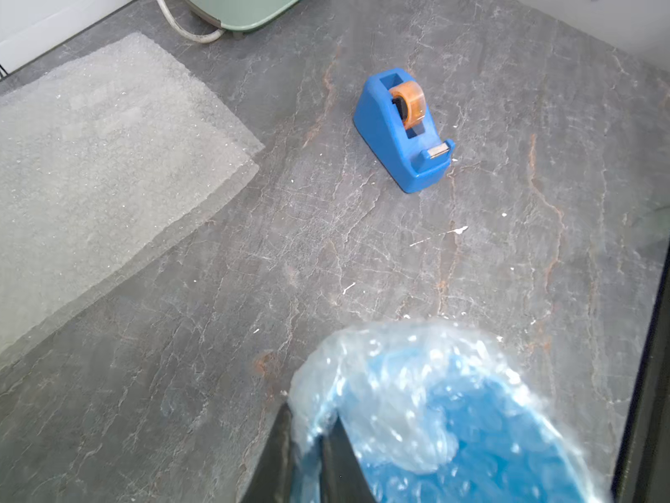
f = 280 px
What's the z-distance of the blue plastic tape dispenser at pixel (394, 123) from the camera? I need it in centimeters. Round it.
28

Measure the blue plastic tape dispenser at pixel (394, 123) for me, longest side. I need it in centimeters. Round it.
12

